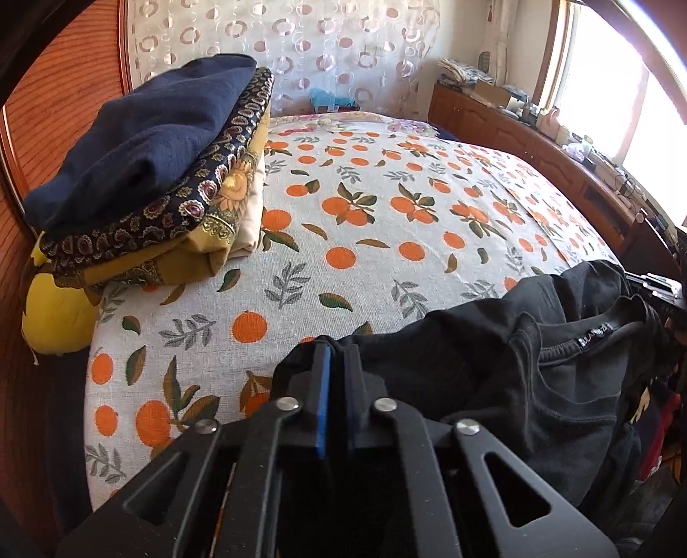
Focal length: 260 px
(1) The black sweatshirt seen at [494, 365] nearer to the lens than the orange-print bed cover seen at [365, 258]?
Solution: Yes.
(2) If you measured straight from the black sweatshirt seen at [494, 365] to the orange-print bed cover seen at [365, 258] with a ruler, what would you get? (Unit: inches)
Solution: Approximately 4.4 in.
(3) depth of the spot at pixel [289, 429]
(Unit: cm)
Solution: Approximately 6.6 cm.
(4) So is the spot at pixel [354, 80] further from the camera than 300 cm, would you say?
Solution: No.
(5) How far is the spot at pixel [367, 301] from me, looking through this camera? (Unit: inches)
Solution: Approximately 6.4 in.
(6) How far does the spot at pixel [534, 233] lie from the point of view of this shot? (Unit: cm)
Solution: Approximately 24.5 cm.
